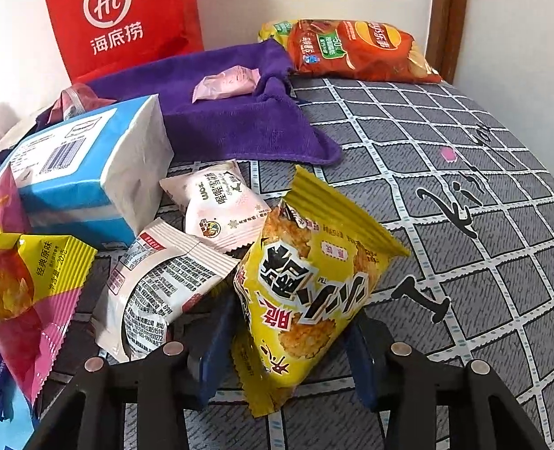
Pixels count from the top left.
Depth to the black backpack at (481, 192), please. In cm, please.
Black backpack not found
